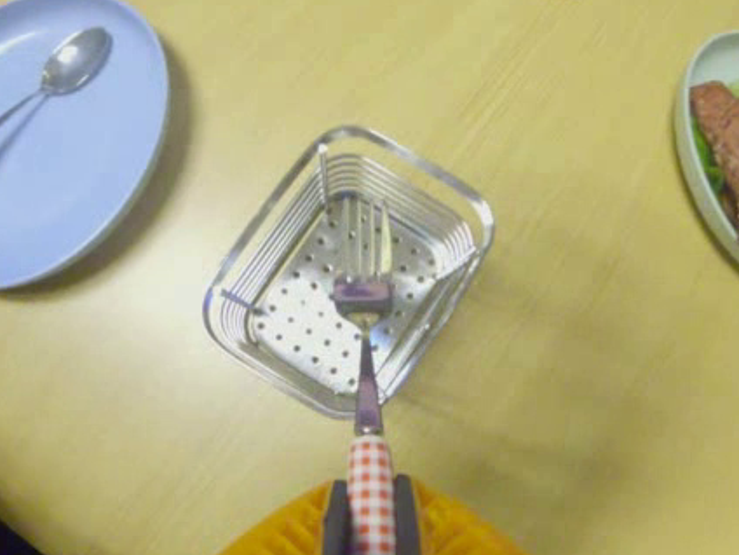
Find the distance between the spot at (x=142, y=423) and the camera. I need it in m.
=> 0.295 metres
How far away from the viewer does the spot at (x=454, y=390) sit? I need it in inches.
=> 12.0 inches
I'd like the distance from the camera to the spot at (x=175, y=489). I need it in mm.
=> 290 millimetres
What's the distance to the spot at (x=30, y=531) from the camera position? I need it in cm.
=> 28.1 centimetres
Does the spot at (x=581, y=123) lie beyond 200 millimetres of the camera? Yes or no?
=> Yes
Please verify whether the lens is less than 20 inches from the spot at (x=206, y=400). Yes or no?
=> Yes
